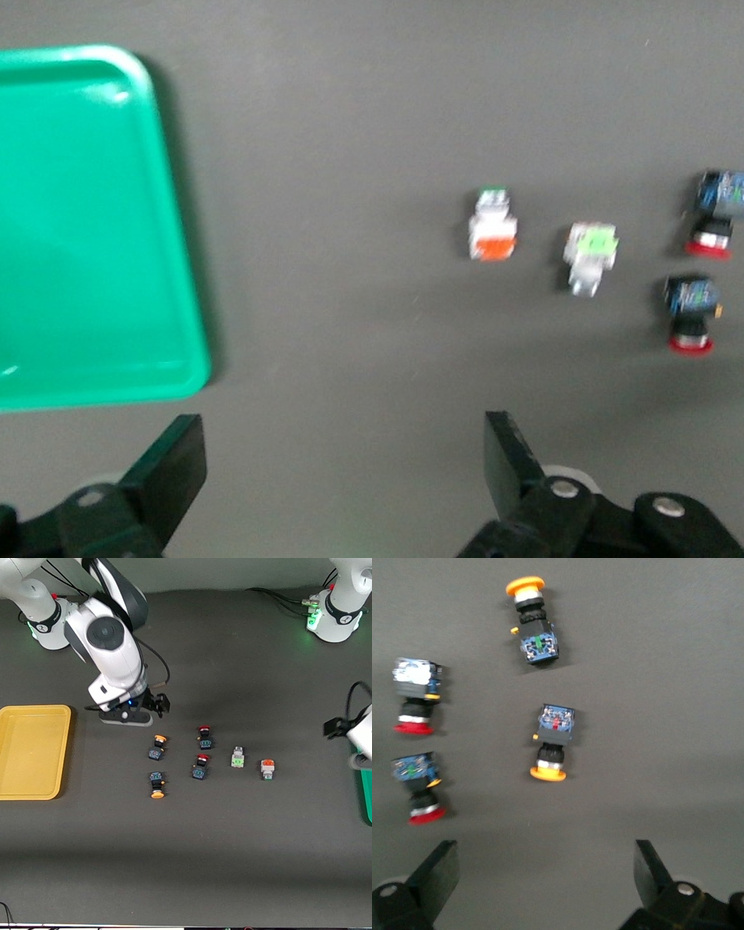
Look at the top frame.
gripper-frame up/down to the orange-marked grey button at x=494, y=226 (millimeters; positive means up): 69
the green tray at x=71, y=231 depth along approach from the gripper tips (millimeters): 309
lateral correction for the orange-marked grey button at x=494, y=226: right
fingertips to the orange-marked grey button at x=494, y=226 along approach axis (millimeters): 285
lateral correction for the green tray at x=71, y=231 (millimeters; positive means right): -285
the green-marked grey button at x=590, y=247 forward offset from the fingertips along the approach axis (millimeters): 288
